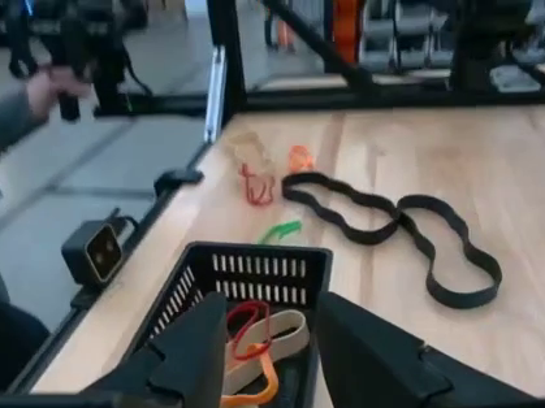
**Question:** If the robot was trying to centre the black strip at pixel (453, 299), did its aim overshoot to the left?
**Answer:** yes

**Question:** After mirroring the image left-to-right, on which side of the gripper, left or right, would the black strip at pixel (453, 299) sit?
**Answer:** left

